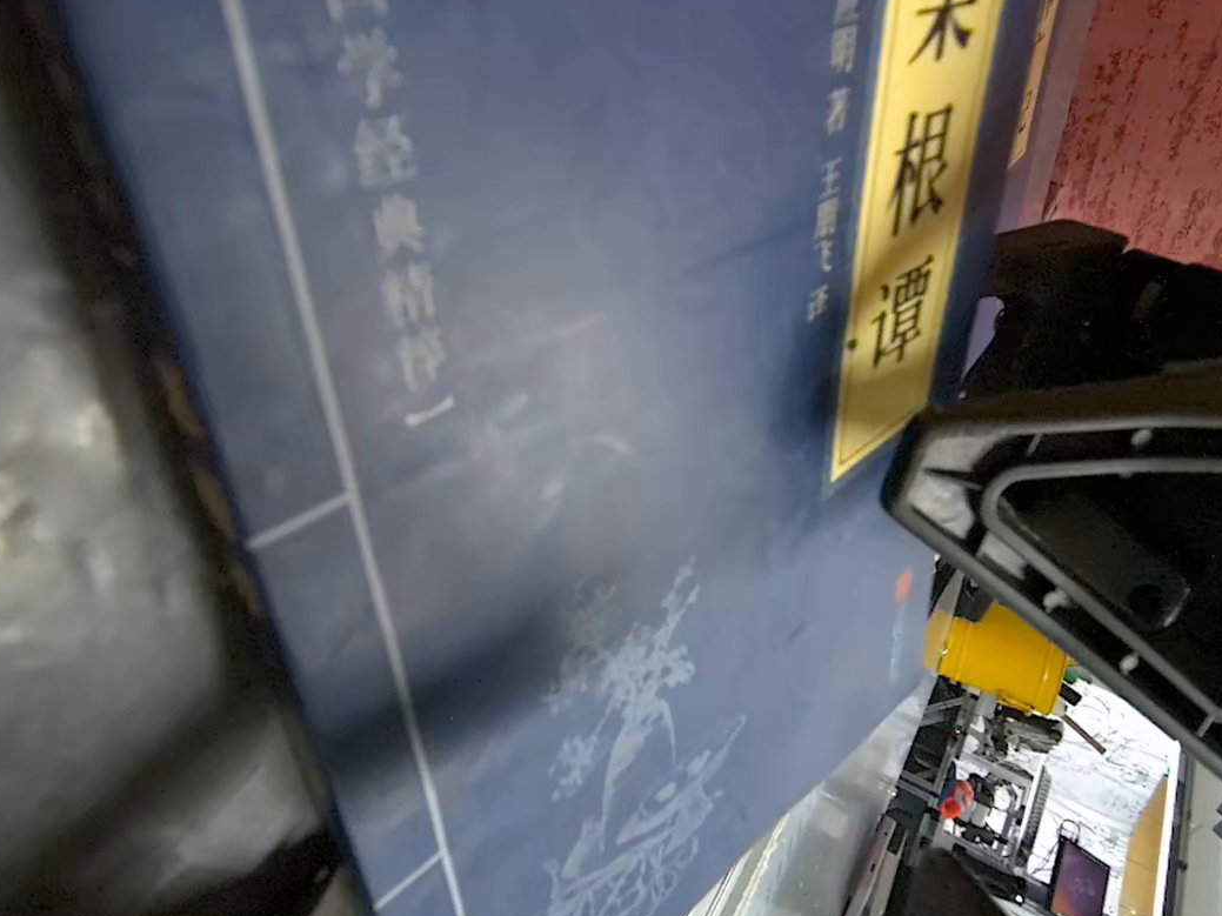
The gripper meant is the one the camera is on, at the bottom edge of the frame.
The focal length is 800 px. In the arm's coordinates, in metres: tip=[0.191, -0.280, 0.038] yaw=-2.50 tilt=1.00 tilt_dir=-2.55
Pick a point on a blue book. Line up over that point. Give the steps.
Blue book: pixel (551, 52)
Where the gripper would land: (495, 822)
Gap right in the picture ≈ 0.010 m
Gap up in the picture ≈ 0.085 m
Picture right, in the arm's axes = (cos(yaw), sin(yaw)) = (cos(-2.50), sin(-2.50)) = (-0.801, -0.598)
Picture up, in the arm's axes = (-sin(yaw), cos(yaw)) = (0.598, -0.801)
Move = gap right × picture right + gap up × picture up = 0.010 × (-0.801, -0.598) + 0.085 × (0.598, -0.801) = (0.043, -0.074) m
New position = tip + move = (0.191, -0.280) + (0.043, -0.074) = (0.234, -0.354) m
Length of the move = √(0.043² + (-0.074)²) = 0.086 m
Already lined up (within 0.02 m)? 0.086 ≥ 0.02, so no
